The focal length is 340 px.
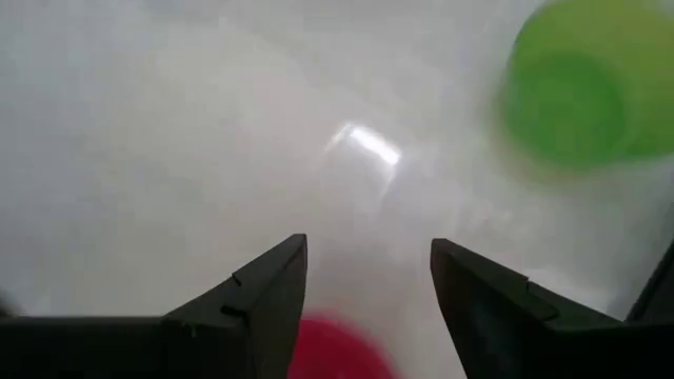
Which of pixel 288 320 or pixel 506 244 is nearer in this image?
pixel 288 320

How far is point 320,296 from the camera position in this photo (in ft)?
0.740

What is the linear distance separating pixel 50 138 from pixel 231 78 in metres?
0.162

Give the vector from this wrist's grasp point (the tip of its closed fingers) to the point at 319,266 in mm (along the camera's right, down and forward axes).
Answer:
(-23, 33, 122)

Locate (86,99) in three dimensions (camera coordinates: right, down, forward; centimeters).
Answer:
(-21.6, -7.9, 29.1)

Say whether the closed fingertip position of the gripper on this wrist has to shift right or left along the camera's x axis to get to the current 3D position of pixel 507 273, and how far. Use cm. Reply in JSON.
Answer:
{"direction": "right", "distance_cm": 2.8}

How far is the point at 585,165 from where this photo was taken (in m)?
0.226

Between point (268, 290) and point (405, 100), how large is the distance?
0.215 metres

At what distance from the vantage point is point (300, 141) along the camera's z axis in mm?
256

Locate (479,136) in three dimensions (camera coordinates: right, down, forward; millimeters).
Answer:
(100, -39, 240)

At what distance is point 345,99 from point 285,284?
20.5 cm

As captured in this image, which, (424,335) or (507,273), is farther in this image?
(424,335)

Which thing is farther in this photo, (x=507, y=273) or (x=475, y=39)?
(x=475, y=39)

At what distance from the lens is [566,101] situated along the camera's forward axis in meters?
0.238

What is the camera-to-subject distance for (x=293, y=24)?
0.932ft

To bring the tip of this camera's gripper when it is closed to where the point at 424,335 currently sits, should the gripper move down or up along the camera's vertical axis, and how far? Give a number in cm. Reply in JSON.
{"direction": "down", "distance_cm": 7.2}

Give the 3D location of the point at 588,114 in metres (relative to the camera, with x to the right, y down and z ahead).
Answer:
(0.174, -0.053, 0.235)

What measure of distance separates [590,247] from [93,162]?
1.202ft

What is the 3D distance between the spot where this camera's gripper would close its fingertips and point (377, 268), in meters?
0.122

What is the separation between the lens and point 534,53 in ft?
0.795

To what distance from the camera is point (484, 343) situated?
7.3 centimetres

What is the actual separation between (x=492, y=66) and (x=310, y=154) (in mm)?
150

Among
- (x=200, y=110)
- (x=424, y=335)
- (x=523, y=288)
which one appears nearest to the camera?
(x=523, y=288)

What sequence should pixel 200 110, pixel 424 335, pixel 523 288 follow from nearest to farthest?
pixel 523 288
pixel 424 335
pixel 200 110

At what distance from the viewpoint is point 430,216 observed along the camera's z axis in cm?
23.0

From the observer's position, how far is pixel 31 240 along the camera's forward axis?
26.3 centimetres

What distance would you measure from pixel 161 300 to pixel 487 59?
29.6cm
